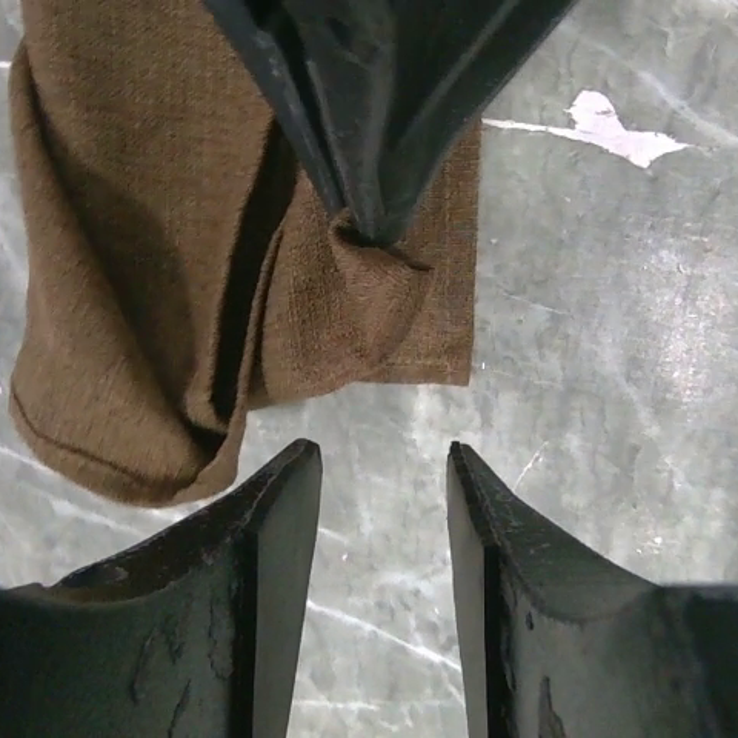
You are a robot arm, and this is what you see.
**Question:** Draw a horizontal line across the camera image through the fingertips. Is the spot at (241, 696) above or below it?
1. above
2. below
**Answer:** 2.

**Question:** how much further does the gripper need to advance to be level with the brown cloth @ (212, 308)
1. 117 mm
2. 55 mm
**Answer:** 2.

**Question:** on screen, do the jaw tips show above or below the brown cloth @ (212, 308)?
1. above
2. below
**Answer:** 2.

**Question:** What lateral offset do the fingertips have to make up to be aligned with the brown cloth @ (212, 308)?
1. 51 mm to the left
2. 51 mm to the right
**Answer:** 1.

